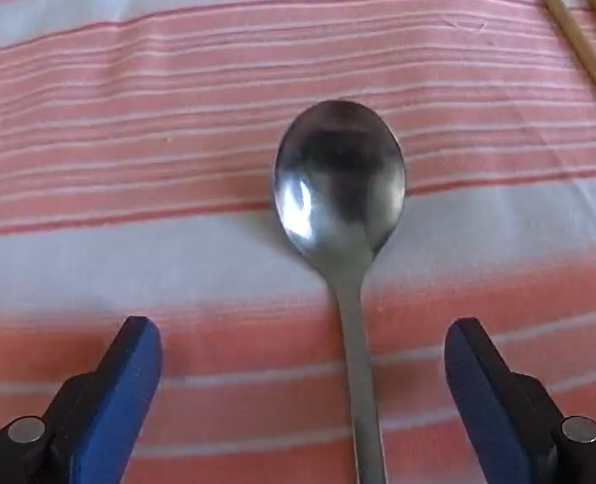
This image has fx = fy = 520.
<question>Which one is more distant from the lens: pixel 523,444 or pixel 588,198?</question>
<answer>pixel 588,198</answer>
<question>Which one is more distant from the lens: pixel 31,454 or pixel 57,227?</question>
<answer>pixel 57,227</answer>
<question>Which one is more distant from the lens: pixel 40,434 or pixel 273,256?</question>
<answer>pixel 273,256</answer>
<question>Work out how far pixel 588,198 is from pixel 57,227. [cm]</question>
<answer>16.4</answer>
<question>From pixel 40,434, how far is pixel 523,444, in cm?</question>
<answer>7.9</answer>
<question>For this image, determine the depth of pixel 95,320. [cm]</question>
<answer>13.0</answer>
